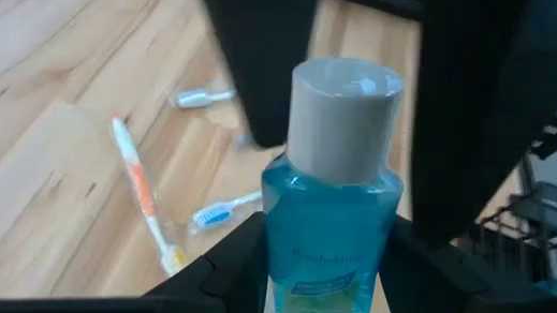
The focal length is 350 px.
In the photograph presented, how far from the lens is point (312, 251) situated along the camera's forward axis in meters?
0.09

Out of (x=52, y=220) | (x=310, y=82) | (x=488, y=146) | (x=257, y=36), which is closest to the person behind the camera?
(x=488, y=146)

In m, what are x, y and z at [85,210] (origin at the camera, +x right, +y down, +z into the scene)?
(-0.158, 0.044, 0.289)

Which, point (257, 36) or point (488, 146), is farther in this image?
point (257, 36)

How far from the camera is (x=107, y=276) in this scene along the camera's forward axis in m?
0.27

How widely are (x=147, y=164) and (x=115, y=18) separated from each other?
214 millimetres

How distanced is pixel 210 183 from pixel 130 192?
68 mm

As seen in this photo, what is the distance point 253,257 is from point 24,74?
391 mm

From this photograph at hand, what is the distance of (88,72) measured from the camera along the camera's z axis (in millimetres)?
371

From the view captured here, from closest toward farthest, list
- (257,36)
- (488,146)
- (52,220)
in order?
1. (488,146)
2. (257,36)
3. (52,220)

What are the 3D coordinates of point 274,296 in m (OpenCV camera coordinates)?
(-0.001, 0.040, 0.100)

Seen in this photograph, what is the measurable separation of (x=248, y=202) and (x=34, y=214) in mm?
170

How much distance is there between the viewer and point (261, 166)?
0.34 meters

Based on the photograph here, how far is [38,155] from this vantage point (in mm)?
311

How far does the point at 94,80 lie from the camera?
36.6 cm

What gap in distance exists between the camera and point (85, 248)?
273mm

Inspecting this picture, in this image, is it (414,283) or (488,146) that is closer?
(488,146)

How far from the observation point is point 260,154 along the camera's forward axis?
13.59 inches

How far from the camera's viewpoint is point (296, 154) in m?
0.08

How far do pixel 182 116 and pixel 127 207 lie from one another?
0.11 metres

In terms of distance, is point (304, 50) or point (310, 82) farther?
point (304, 50)

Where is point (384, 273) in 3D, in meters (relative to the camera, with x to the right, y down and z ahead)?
(0.029, 0.032, 0.092)

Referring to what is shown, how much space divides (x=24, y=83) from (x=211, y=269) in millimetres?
383
